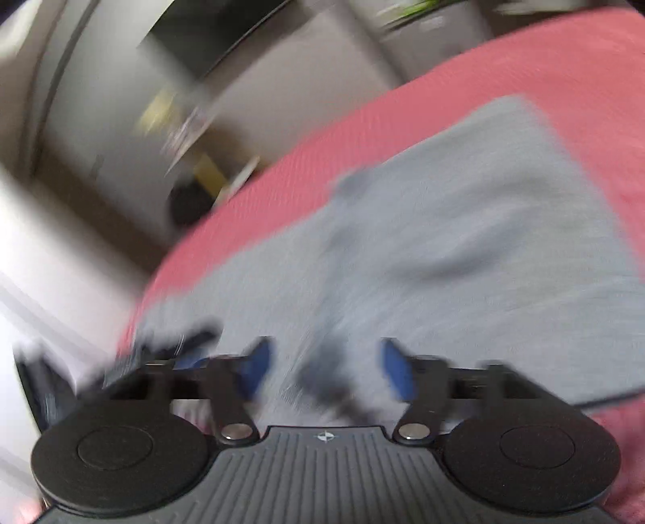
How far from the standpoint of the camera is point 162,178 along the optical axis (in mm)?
2083

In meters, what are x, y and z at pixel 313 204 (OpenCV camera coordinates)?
(-0.018, -0.092, 0.386)

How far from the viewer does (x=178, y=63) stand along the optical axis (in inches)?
52.87

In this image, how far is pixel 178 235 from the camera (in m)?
2.53

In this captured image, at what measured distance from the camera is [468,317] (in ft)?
0.56

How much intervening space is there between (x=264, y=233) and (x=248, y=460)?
1.323 ft

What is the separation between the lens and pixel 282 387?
0.23m

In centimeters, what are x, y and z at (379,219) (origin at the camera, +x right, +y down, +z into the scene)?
(5.0, -5.3, 28.2)

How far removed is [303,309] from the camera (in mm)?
273

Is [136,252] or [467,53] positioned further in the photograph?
[136,252]

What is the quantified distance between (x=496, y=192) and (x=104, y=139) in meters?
2.73

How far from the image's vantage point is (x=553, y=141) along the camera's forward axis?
19.1cm

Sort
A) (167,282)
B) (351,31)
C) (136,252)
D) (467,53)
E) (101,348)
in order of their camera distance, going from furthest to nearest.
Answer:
1. (136,252)
2. (101,348)
3. (351,31)
4. (167,282)
5. (467,53)

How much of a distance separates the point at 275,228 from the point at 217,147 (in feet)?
5.92

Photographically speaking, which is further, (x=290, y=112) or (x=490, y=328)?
(x=290, y=112)

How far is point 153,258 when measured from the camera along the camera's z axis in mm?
2769

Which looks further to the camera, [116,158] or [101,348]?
[116,158]

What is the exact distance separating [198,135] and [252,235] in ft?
4.77

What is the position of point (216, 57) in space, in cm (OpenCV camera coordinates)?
(-65.5, -129.0, 134.1)

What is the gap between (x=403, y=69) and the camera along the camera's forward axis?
49.31 inches

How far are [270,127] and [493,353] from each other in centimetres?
200.8

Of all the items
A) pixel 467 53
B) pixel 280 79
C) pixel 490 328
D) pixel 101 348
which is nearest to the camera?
pixel 490 328

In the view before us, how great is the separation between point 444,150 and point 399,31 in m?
1.17
